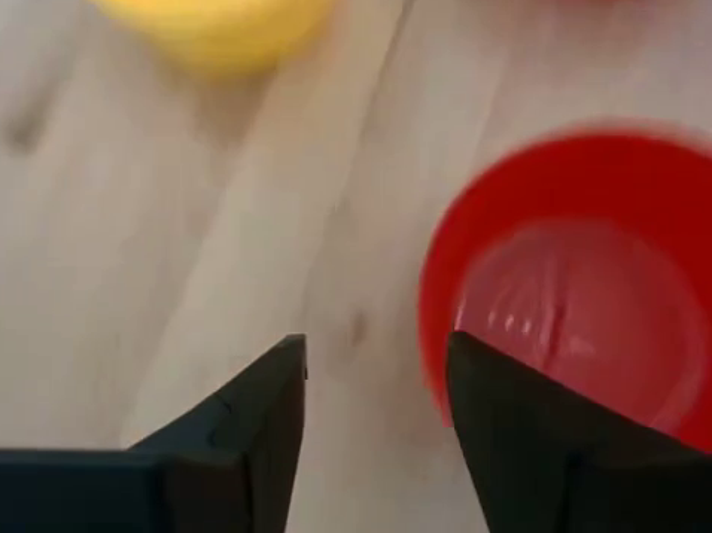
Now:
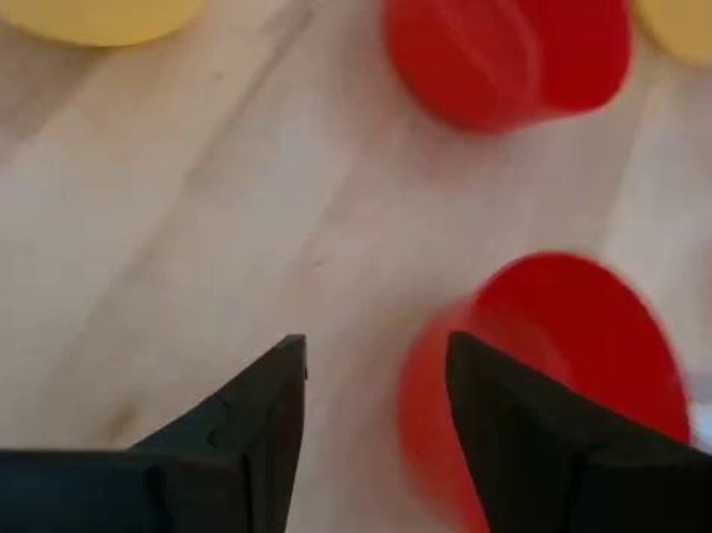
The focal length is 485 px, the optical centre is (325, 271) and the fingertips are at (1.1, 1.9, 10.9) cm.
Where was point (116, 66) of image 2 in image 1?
[285, 72]
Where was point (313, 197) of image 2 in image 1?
[471, 114]
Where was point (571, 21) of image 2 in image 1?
out of view
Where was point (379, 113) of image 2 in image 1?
[523, 10]
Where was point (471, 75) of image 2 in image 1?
out of view
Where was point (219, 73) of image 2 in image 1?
[364, 37]
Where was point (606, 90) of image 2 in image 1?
out of view
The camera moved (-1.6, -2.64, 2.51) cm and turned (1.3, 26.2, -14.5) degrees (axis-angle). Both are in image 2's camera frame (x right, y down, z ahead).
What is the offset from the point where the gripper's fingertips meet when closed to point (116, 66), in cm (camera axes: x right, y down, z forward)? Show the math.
In image 1: (285, 72)
Lens distortion: small
Corrected for the turn = (285, 72) rotated by (-1.3, -26.2, 14.5) degrees = (100, 25)
Shift in y = 25 - 66 = -41 px
Pixels from centre = 25 - 271 = -246 px
Depth = (focal length * move down - pixels from centre * move ahead) / shift = (485 * (-2.64) - (-246) * 2.51) / (-41) = (-1280.4 - (-617.46)) / (-41) = -662.94 / (-41) = 16.2 cm
Right of the camera = (x - centre x) * depth / focal length = (116 - 325) * 16.2 / 485 = -7.0 cm
Down from the camera = (y - centre y) * depth / focal length = (66 - 271) * 16.2 / 485 = -6.8 cm
From the fingertips = (right, down, depth) - fingertips = (-7.0, -6.8, 16.2) - (1.1, 1.9, 10.9) = (-8.1, -8.7, 5.3) cm
Between the fingers? no
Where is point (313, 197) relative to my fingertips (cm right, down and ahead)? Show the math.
In image 1: (471, 114)
Lens distortion: small
Corrected for the turn = (471, 114) rotated by (-1.3, -26.2, 14.5) degrees = (278, 145)
Shift in y = 145 - 197 = -52 px
Pixels from centre = 145 - 271 = -126 px
Depth = (focal length * move down - pixels from centre * move ahead) / shift = (485 * (-2.64) - (-126) * 2.51) / (-52) = (-1280.4 - (-316.26)) / (-52) = -964.14 / (-52) = 18.5 cm
Right of the camera = (x - centre x) * depth / focal length = (313 - 325) * 18.5 / 485 = -0.5 cm
Down from the camera = (y - centre y) * depth / focal length = (197 - 271) * 18.5 / 485 = -2.8 cm
From the fingertips = (right, down, depth) - fingertips = (-0.5, -2.8, 18.5) - (1.1, 1.9, 10.9) = (-1.6, -4.7, 7.6) cm
Between the fingers? no
